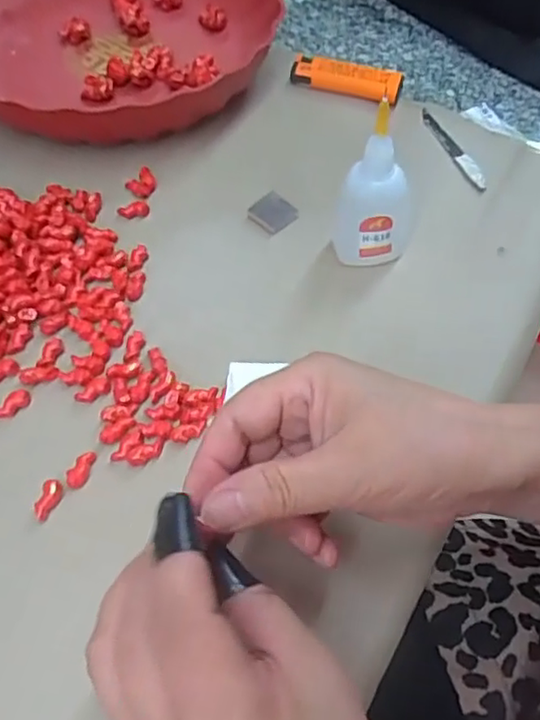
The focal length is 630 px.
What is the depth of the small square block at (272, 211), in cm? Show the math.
Edges: (256, 201), (289, 225)
Real size across the view ≈ 2.6 cm
Apparent size = √((289 - 256)² + (225 - 201)²) = 41 px
Depth = focal length × real size / apparent size = 630 × 2.6 / 41 = 40.0 cm
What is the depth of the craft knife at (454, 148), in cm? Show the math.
Edges: (423, 108), (484, 190)
Real size across the view ≈ 7.1 cm
Apparent size = √((484 - 423)² + (190 - 108)²) = 102 px
Depth = focal length × real size / apparent size = 630 × 7.1 / 102 = 43.9 cm
